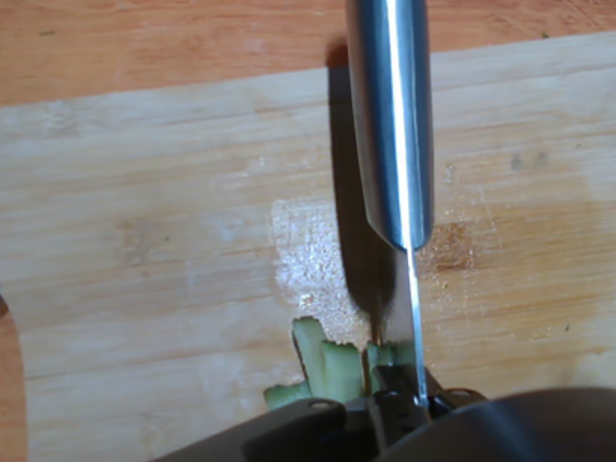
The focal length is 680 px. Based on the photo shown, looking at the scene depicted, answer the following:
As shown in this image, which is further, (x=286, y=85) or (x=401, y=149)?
(x=286, y=85)

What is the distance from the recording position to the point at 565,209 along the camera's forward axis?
0.28 metres

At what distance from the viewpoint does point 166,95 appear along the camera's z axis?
0.926ft

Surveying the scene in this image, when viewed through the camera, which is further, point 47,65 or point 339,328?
point 47,65

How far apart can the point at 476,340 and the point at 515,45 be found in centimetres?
12.3

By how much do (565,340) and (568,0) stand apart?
15.4 centimetres

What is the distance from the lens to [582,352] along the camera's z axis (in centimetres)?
26.7

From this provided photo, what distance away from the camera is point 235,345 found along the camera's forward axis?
0.875 ft

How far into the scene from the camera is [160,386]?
264mm

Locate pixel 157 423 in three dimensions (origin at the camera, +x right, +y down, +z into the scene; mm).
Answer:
(-58, 74, 261)

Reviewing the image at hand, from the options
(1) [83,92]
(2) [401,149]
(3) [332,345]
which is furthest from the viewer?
(1) [83,92]

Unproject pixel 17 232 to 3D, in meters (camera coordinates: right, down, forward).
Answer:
(-0.117, 0.001, 0.271)

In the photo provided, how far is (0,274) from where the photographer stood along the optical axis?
26.8 centimetres

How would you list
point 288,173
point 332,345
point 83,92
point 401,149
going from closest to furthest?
point 401,149 → point 332,345 → point 288,173 → point 83,92

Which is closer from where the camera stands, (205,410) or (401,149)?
(401,149)

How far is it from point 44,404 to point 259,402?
0.08 metres

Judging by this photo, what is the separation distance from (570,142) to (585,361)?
3.44 inches

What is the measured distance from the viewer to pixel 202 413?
26.2 centimetres

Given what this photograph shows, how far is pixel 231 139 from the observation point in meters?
0.28

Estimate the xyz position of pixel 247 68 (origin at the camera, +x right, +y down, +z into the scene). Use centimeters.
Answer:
(-2.7, -7.3, 30.2)

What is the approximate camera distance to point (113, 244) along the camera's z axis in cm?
27.2

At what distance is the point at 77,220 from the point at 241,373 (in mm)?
91

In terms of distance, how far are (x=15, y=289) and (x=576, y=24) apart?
266mm
